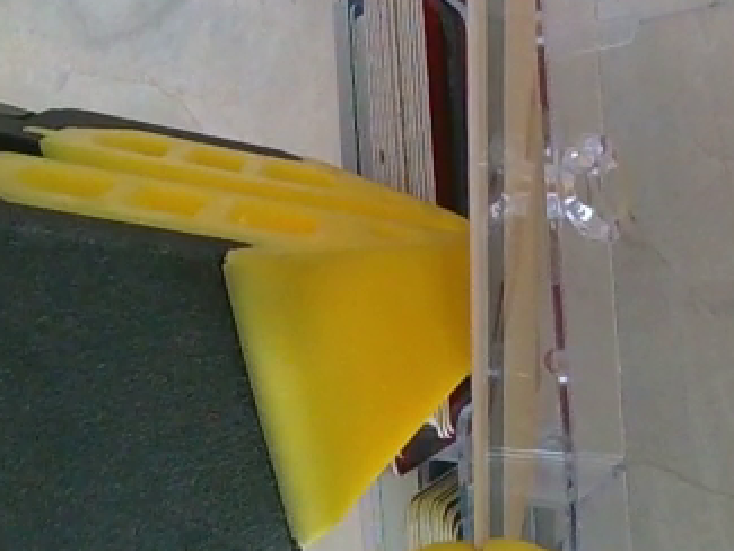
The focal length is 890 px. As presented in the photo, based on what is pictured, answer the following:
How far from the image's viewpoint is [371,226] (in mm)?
112

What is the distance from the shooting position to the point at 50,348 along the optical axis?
0.307ft

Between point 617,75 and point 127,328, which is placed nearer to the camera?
point 127,328

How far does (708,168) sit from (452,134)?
0.096 meters

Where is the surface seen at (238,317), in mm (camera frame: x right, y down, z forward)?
(-13, 4, 94)

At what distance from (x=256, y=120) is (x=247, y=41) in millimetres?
29

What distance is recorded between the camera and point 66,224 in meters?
0.092

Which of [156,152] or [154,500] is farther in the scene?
[156,152]

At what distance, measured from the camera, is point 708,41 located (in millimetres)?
213

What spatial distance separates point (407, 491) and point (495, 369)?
57mm

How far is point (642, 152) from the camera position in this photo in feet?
0.739

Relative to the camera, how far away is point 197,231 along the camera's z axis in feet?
0.323

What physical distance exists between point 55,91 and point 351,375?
0.338 m

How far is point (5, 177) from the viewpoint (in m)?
0.103

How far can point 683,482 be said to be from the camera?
0.728ft

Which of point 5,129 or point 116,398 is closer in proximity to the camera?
point 116,398

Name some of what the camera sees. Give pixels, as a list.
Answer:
- clear rack (599, 165)

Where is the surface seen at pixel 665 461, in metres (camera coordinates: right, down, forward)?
(0.078, 0.049, 0.225)
